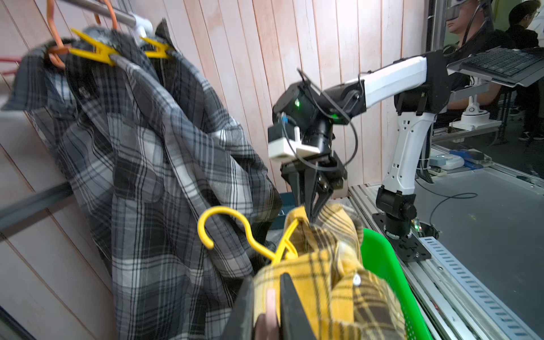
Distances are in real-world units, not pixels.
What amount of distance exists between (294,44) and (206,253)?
708mm

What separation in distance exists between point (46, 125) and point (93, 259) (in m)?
0.321

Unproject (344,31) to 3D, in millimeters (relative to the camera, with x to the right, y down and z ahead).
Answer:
(272, -473, 673)

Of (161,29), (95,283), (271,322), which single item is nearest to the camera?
(271,322)

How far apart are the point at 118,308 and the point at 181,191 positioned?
0.235m

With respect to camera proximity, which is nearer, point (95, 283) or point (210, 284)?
point (210, 284)

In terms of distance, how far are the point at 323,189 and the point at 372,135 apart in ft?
2.016

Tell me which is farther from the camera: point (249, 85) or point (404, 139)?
point (249, 85)

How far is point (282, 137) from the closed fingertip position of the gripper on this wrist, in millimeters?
180

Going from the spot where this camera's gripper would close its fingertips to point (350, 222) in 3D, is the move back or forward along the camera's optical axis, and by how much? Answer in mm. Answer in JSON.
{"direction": "forward", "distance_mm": 184}

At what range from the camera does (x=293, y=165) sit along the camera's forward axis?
0.309 metres

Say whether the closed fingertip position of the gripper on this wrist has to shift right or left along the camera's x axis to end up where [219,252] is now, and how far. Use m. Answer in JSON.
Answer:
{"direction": "left", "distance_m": 0.082}

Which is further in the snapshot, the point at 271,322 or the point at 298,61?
the point at 298,61

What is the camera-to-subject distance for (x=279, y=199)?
439 millimetres

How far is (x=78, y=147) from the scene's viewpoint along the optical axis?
12.16 inches

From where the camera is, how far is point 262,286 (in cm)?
17.5

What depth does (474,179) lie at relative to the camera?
70.7cm

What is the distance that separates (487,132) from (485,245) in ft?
2.661

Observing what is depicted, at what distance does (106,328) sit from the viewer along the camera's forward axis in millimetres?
461

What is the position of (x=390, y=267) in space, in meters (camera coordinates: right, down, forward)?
(0.250, 0.178, 0.387)

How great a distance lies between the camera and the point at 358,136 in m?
0.783

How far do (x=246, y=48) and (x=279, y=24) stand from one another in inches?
5.42

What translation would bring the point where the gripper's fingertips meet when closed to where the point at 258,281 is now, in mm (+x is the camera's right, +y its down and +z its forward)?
(-8, 45, 86)

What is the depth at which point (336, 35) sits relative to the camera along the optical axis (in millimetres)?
678

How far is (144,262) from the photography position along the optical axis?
330 millimetres

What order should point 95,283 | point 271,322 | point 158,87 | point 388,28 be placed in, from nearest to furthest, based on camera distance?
point 271,322 < point 158,87 < point 95,283 < point 388,28

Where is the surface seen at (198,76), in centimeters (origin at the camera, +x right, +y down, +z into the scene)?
(-10.7, -14.2, 29.7)
